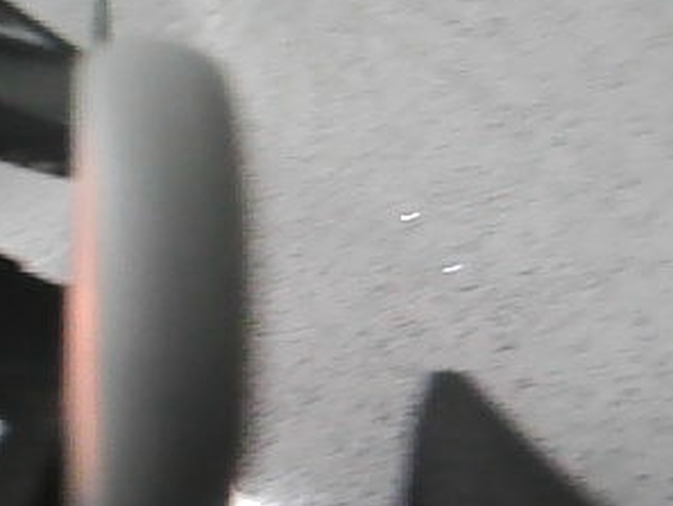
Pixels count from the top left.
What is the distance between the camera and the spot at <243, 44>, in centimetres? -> 71.5 centimetres
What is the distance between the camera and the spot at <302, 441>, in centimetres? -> 46.9 centimetres
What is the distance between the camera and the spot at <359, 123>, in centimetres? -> 58.9 centimetres
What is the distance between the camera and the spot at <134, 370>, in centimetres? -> 7.1 centimetres
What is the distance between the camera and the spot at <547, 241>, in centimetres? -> 46.5 centimetres
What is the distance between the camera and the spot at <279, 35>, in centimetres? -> 69.7 centimetres
